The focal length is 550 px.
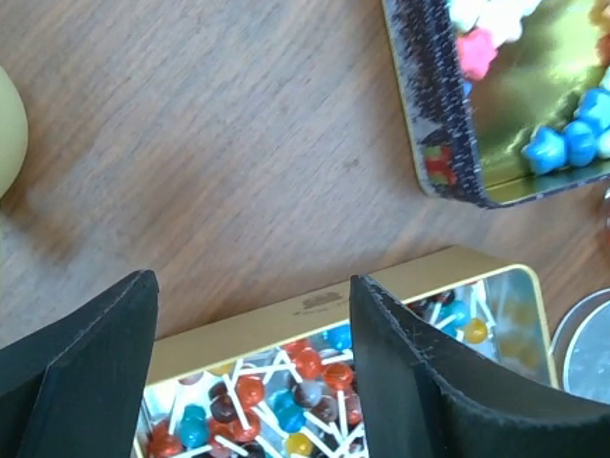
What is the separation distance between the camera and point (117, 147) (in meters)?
0.246

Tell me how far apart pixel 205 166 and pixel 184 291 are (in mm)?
61

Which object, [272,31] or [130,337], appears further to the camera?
[272,31]

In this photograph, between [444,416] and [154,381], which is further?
[154,381]

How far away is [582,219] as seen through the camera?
12.48 inches

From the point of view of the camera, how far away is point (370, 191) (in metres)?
0.281

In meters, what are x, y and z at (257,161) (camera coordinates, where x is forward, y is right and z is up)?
(0.264, -0.023, 0.033)

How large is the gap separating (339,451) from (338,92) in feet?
0.590

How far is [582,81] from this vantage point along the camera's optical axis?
0.299 m

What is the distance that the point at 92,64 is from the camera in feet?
0.781

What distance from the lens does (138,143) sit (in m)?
0.248

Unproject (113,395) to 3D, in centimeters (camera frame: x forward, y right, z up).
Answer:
(10.7, -3.8, -3.3)

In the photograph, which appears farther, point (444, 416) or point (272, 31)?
point (272, 31)

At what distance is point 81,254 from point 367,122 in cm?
15.3

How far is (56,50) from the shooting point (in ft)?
0.765

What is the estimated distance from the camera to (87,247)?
0.819 ft

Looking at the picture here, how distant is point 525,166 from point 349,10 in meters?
0.127

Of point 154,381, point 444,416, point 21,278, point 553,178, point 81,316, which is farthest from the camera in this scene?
point 553,178

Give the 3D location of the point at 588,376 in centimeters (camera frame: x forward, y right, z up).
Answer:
(32.0, 16.1, -8.4)

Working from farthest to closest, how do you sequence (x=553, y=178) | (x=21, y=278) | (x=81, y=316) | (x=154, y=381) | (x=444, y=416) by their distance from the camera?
1. (x=553, y=178)
2. (x=21, y=278)
3. (x=154, y=381)
4. (x=81, y=316)
5. (x=444, y=416)

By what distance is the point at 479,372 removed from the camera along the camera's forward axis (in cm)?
8.4

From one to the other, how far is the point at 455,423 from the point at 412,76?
21.9 centimetres

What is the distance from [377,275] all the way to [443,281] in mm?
39
